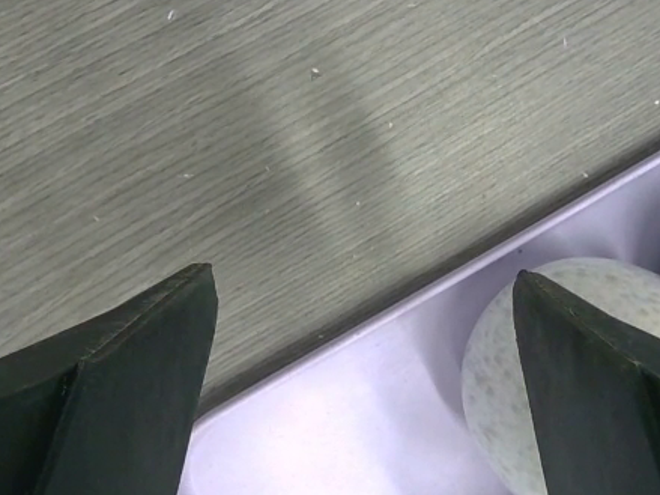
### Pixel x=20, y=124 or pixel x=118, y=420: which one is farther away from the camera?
pixel x=20, y=124

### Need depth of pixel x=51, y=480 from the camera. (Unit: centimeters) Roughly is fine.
8

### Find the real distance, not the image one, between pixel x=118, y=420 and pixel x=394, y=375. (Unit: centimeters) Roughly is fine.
17

